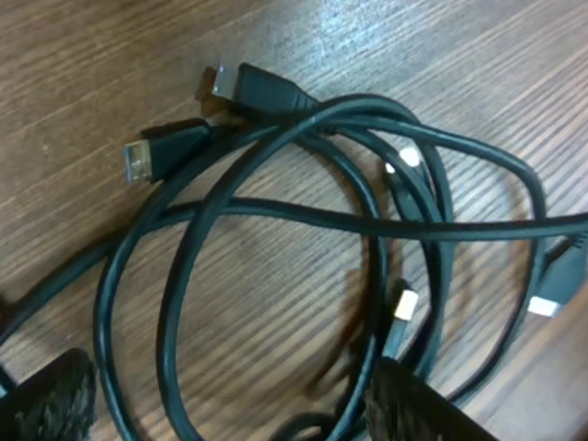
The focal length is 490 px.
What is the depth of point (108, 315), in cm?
14.5
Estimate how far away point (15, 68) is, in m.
0.129
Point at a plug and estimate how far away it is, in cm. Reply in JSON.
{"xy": [168, 144], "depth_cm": 14.2}
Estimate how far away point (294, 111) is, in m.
0.156
